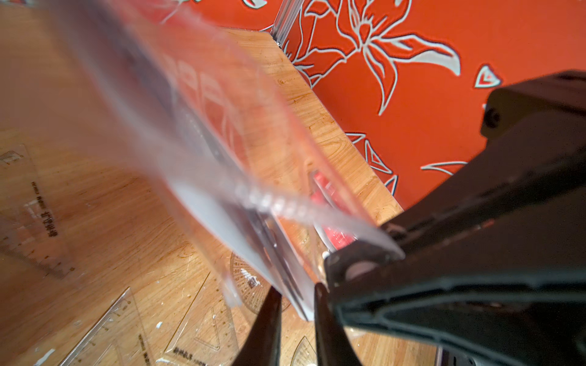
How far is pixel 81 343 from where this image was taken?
0.158m

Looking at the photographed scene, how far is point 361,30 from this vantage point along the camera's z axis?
480 mm

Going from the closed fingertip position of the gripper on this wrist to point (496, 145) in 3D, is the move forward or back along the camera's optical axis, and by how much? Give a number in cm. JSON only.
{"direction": "back", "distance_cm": 3.2}

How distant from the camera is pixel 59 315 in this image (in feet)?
0.523

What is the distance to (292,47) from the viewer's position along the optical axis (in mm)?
603

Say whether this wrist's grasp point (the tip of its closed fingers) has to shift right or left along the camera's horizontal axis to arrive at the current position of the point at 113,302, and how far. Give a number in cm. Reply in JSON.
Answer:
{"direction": "left", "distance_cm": 15.9}

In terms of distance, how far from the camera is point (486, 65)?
1.236ft

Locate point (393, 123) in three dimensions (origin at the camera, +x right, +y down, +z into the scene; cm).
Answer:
(24.1, -12.4, 51.3)

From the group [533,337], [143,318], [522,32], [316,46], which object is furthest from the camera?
[316,46]

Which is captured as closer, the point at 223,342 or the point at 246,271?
the point at 223,342

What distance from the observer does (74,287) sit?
0.557 feet

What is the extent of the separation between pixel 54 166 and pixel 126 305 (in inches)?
5.66

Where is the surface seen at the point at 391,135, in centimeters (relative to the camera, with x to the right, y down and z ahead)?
(24.1, -9.9, 52.5)

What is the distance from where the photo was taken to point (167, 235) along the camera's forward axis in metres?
0.221

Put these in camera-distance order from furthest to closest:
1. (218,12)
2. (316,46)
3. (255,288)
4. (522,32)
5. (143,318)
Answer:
(316,46) → (218,12) → (522,32) → (255,288) → (143,318)

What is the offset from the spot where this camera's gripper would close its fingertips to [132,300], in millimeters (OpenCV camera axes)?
(-147, 53, 88)

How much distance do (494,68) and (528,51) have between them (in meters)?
0.042

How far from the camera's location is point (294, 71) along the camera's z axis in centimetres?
52.5

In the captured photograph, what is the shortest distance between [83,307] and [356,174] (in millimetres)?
436

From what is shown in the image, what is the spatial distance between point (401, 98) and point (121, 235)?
0.551m

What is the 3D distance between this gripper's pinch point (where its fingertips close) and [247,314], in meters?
0.168

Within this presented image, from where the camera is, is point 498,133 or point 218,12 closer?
point 498,133

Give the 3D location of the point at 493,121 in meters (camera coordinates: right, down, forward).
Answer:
(0.083, -0.022, 0.087)

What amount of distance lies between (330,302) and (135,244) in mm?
221

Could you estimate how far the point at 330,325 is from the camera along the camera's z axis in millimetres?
70

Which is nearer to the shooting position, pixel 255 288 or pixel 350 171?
pixel 255 288

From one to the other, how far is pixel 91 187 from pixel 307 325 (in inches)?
10.91
